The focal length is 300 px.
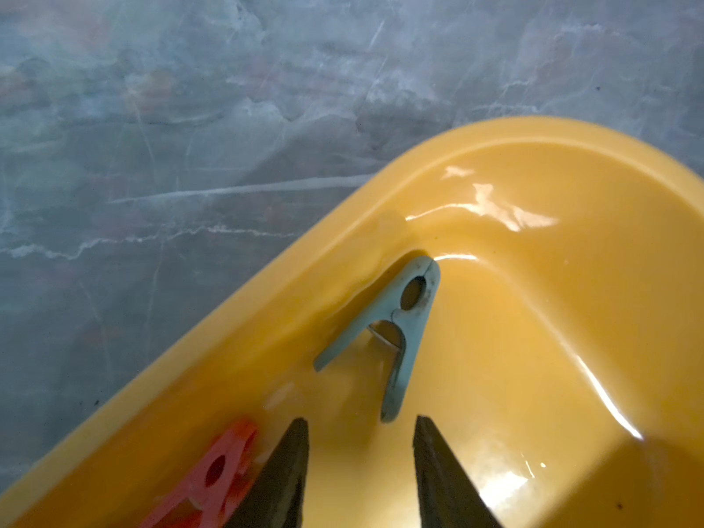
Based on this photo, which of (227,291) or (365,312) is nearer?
(365,312)

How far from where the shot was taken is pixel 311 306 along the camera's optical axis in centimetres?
10.8

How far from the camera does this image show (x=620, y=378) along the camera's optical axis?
0.354 feet

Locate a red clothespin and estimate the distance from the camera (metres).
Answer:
(213, 474), 0.109 metres

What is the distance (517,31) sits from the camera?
0.137 metres

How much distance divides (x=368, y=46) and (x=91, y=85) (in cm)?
13.7

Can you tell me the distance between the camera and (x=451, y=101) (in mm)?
135

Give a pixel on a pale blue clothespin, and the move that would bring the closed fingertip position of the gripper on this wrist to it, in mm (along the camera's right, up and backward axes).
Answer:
[412, 326], offset (17, 29, -14)

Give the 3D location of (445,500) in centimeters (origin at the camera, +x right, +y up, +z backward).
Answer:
(2.0, -4.8, -6.3)

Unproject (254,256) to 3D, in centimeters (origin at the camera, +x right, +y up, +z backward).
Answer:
(-4.2, 0.3, -13.3)

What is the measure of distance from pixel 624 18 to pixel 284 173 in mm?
174

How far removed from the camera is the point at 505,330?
116 mm

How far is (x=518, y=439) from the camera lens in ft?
0.364

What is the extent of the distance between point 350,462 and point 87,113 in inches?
7.58

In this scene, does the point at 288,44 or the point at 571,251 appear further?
the point at 288,44

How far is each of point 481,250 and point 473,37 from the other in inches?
3.90

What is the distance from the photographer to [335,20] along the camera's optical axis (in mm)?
145

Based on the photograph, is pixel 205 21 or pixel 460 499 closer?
pixel 460 499

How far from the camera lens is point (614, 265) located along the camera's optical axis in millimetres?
97
